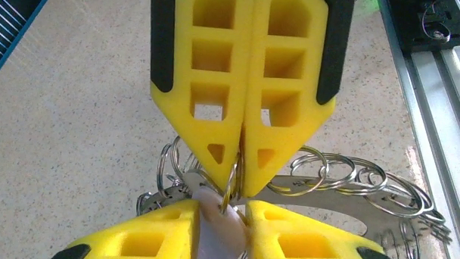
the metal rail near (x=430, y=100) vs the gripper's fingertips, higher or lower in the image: higher
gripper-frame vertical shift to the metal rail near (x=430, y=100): down: 6.2cm
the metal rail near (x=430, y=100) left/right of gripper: right
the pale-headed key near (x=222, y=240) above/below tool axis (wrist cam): down: 0.9cm
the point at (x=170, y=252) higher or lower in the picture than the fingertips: lower
